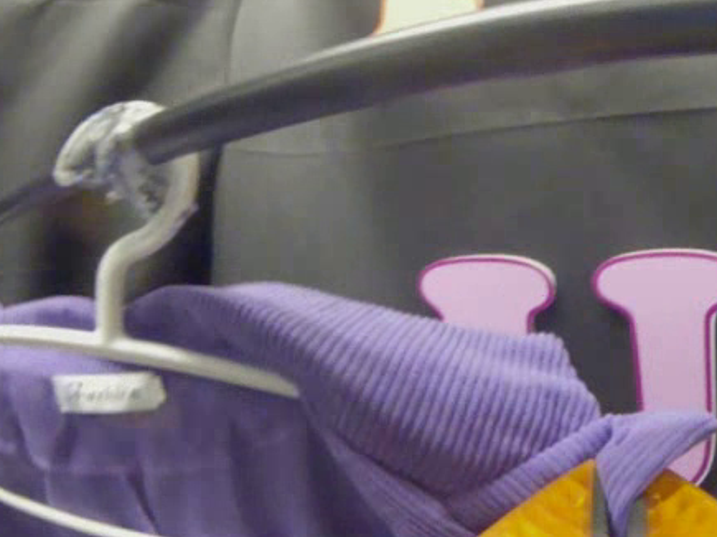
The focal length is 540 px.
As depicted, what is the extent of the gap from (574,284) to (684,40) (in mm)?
370

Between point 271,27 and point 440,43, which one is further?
point 271,27

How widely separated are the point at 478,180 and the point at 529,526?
0.42 metres

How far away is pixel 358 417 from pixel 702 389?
352mm

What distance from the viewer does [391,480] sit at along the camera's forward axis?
0.491ft

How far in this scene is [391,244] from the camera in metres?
0.55

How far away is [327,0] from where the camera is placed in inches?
25.68

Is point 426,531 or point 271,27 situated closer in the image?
point 426,531

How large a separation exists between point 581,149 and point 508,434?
358 mm

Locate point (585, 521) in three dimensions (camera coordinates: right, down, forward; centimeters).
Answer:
(4.3, 6.4, 9.6)

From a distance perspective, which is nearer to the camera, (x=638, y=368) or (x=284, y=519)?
(x=284, y=519)

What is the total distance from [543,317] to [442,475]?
1.084ft

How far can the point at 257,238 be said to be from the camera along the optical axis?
66.9 centimetres

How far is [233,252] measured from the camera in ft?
2.29

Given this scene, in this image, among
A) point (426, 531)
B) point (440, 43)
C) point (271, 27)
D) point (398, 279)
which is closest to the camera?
point (440, 43)

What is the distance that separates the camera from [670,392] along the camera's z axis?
1.226 feet

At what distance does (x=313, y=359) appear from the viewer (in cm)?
15.5

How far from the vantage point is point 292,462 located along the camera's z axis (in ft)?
0.61

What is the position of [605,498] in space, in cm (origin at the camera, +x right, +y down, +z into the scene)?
(5.2, 6.3, 10.4)

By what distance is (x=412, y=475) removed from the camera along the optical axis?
14.6 cm

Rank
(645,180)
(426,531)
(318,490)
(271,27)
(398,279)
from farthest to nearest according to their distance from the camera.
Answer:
1. (271,27)
2. (398,279)
3. (645,180)
4. (318,490)
5. (426,531)

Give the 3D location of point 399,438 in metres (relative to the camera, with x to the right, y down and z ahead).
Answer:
(0.008, 0.053, 0.141)
